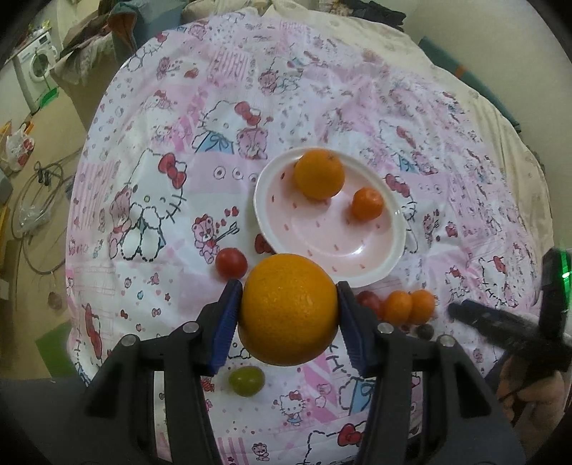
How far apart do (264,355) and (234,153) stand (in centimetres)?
24.5

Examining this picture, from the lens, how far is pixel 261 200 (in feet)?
0.797

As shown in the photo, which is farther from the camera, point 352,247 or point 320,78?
point 320,78

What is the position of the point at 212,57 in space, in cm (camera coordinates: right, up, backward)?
(-15.6, 36.1, -33.7)

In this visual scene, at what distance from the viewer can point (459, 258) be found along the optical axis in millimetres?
296

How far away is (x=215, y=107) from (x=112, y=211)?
22.4 cm

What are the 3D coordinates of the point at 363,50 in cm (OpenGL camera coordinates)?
(29.4, 69.2, -60.4)

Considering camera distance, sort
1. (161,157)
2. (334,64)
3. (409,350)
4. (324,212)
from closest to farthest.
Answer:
(409,350), (161,157), (324,212), (334,64)

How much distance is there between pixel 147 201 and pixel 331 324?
0.713 ft

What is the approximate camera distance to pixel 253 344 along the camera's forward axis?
9.2 cm

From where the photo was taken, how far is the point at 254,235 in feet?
0.776

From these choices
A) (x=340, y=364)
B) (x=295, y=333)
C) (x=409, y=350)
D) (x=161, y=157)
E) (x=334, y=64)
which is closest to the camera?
(x=409, y=350)

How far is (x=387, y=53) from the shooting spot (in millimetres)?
714

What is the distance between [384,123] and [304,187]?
0.911ft

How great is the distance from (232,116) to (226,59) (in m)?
0.200

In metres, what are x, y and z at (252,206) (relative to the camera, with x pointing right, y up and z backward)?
(-0.040, 0.026, -0.247)

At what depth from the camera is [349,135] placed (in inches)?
13.66

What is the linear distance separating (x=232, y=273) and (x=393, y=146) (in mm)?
368

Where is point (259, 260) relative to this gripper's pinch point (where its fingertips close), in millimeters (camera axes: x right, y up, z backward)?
(-30, 2, -98)

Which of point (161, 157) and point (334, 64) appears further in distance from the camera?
point (334, 64)

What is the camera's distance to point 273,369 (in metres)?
0.182

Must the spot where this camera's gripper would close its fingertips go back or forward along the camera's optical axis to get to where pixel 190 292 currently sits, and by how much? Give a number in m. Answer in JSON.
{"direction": "forward", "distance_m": 0.059}

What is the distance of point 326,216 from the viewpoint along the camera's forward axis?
278 mm

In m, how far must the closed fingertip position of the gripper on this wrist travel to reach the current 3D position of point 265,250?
0.107

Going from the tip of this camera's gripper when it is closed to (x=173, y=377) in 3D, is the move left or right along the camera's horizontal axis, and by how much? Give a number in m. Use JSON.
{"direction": "left", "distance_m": 0.035}

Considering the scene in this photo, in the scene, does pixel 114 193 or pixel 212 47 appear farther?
pixel 212 47

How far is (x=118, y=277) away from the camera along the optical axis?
0.166 m
